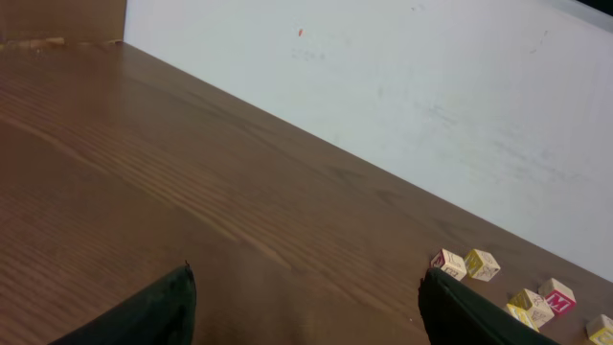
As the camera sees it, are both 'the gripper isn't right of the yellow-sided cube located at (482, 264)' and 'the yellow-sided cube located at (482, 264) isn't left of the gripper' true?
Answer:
yes
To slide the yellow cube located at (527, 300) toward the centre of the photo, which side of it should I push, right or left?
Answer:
right
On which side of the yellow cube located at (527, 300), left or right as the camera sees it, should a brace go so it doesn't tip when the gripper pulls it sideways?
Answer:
left
